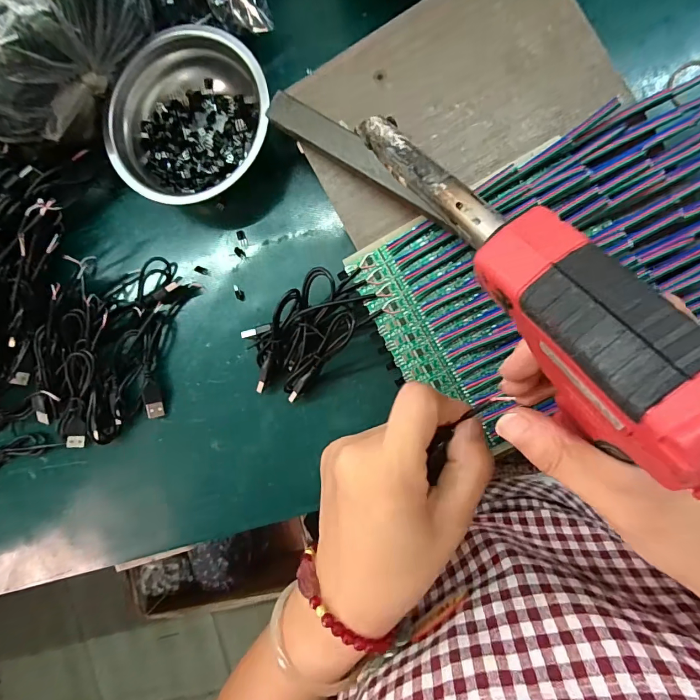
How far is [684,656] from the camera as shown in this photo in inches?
6.61

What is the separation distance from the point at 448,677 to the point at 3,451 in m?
0.395

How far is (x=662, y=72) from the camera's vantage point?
28.9 centimetres

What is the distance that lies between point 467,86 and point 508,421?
0.233 m

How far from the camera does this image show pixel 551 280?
0.380 ft

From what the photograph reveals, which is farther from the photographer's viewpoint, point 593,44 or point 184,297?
point 184,297

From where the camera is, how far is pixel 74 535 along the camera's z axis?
34.8cm

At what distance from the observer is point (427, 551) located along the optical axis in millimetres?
180

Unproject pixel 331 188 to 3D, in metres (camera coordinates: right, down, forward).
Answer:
(-0.013, -0.114, 0.288)

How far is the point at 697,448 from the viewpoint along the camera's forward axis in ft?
0.305

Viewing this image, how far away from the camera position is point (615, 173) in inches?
9.97

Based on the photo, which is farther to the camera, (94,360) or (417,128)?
(94,360)

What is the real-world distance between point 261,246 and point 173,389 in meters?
0.142

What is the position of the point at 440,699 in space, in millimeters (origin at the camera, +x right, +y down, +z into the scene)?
(40, 153, 179)

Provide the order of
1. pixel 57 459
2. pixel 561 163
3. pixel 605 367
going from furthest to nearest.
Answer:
pixel 57 459
pixel 561 163
pixel 605 367

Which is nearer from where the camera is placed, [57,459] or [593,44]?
[593,44]

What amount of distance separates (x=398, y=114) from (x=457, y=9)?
0.078 m

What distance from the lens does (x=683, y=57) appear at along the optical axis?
0.946ft

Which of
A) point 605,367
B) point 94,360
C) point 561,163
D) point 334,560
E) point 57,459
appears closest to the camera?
point 605,367

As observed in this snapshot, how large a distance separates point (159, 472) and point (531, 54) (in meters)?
0.416

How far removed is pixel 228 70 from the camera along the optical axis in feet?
1.064

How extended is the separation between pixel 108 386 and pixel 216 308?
10.8 centimetres

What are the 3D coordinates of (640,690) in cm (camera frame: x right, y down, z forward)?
(11.2, 13.2, 15.8)
